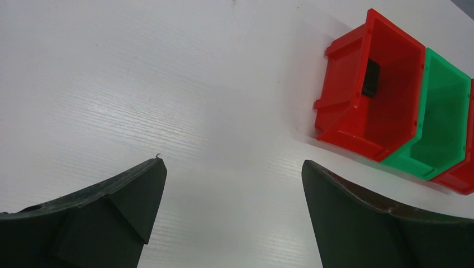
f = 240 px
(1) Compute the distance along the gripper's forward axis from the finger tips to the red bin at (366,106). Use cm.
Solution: about 21.3 cm
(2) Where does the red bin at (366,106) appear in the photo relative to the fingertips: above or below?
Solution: above
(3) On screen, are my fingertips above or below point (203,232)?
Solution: above
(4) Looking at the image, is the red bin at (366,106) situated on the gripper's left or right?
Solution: right
